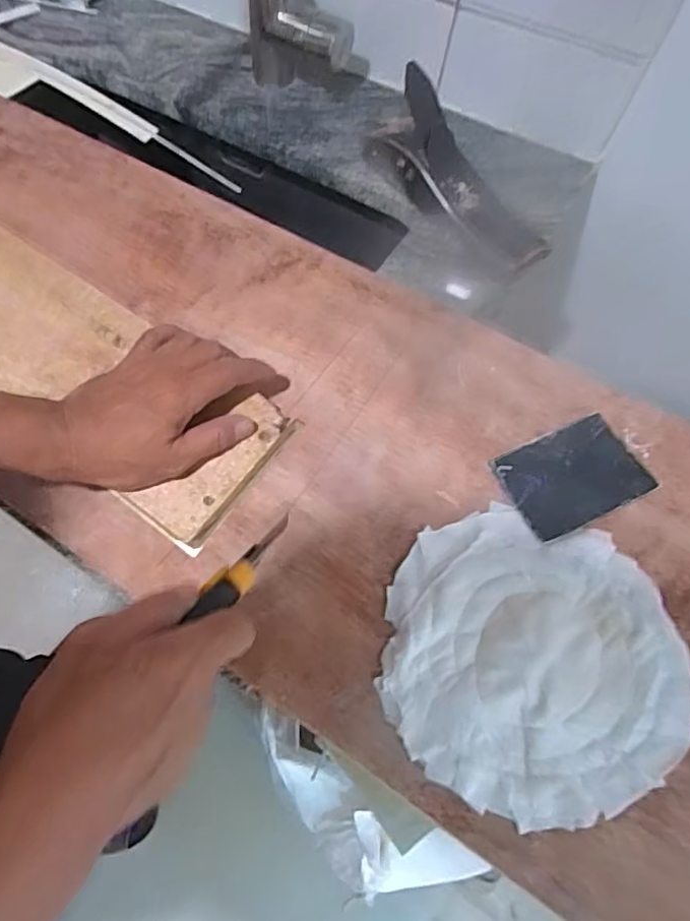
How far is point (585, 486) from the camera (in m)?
0.41
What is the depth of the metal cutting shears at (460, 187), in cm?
54.2
